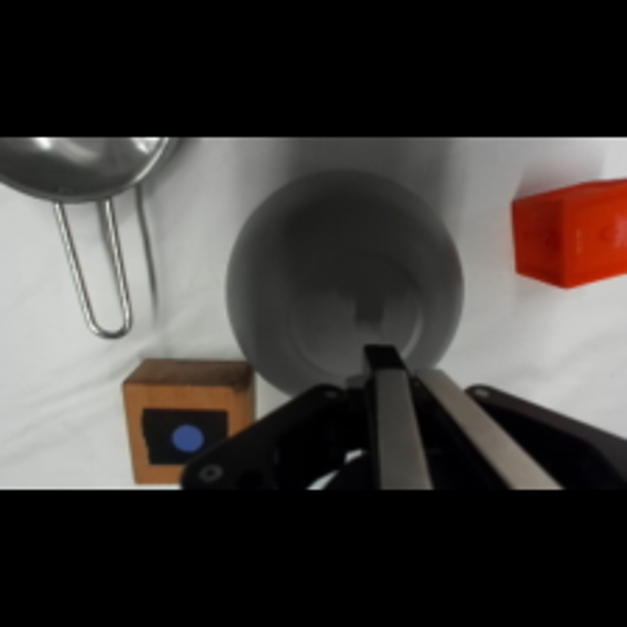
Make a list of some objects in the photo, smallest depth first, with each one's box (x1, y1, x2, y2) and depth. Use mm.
1. gray bowl: [227, 174, 465, 395], 201 mm
2. metal pan: [0, 137, 176, 339], 210 mm
3. red plastic block: [512, 179, 627, 288], 213 mm
4. wooden block: [123, 361, 255, 484], 248 mm

